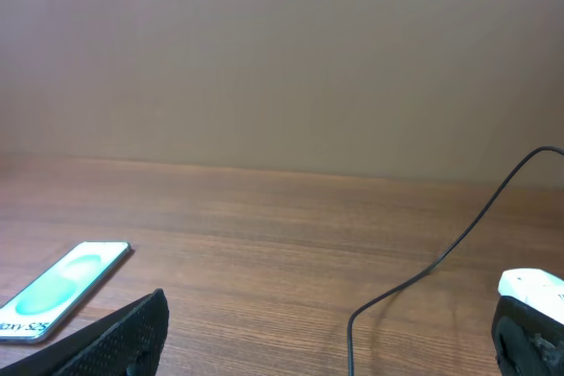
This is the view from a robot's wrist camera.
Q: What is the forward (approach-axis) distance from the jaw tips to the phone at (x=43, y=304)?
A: Roughly 7.0 in.
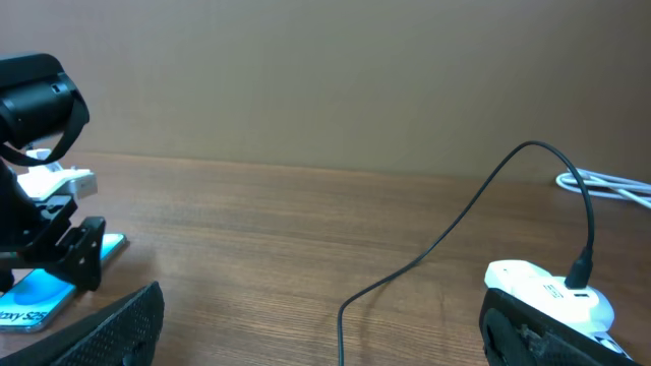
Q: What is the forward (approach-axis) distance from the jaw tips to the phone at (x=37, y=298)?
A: Roughly 6.8 in.
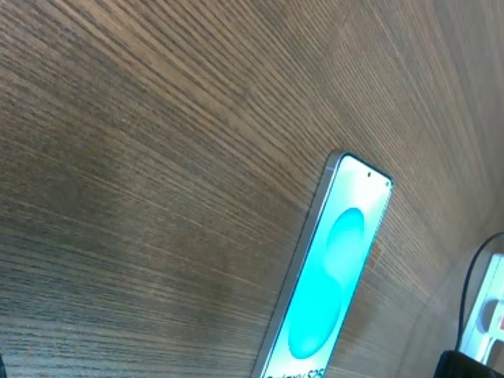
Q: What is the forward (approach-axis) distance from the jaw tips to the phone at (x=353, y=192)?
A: Roughly 6.2 in.
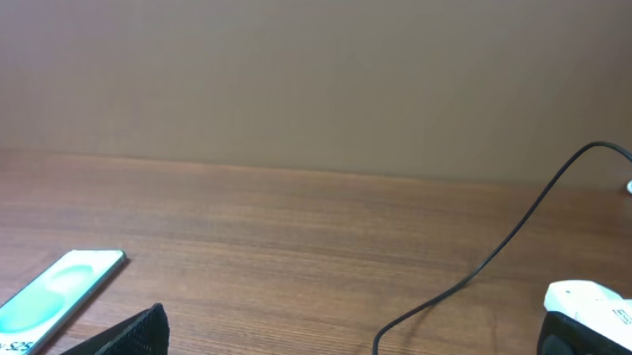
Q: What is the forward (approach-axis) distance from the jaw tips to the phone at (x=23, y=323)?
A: Roughly 6.9 in.
